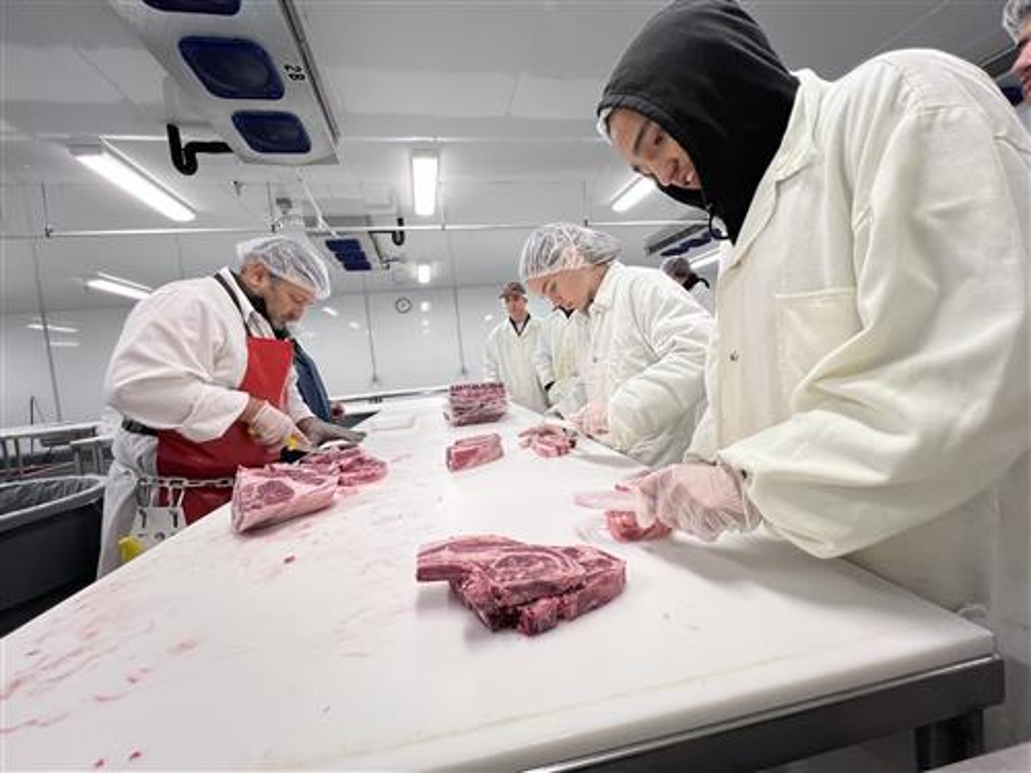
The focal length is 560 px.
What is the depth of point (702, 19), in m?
0.916
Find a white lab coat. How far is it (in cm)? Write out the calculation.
Location: (176, 384)
Endpoints: (97, 574), (229, 273)
Span in the image = √((229 − 97)² + (574 − 273)²) = 329 px
Real span ≈ 93.1 cm
Distance from the camera = focal length × real span ÷ span in the image = 560 × 93.1 ÷ 329 = 158.5 cm
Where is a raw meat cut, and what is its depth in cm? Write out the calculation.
Location: (522, 580)
Endpoints: (417, 567), (621, 590)
Span in the image = √((621 − 417)² + (590 − 567)²) = 205 px
Real span ≈ 28.0 cm
Distance from the camera = focal length × real span ÷ span in the image = 560 × 28.0 ÷ 205 = 76.5 cm
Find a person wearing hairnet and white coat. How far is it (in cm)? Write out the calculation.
Location: (211, 380)
Endpoints: (100, 574), (293, 240)
Span in the image = √((293 − 100)² + (574 − 240)²) = 386 px
Real span ≈ 115.8 cm
Distance from the camera = focal length × real span ÷ span in the image = 560 × 115.8 ÷ 386 = 168.0 cm
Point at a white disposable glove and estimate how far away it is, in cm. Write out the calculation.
Location: (693, 501)
Endpoints: (632, 487), (757, 512)
Span in the image = √((757 − 632)² + (512 − 487)²) = 127 px
Real span ≈ 19.4 cm
Distance from the camera = focal length × real span ÷ span in the image = 560 × 19.4 ÷ 127 = 85.5 cm
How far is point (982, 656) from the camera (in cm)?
66.7
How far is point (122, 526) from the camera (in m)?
1.761
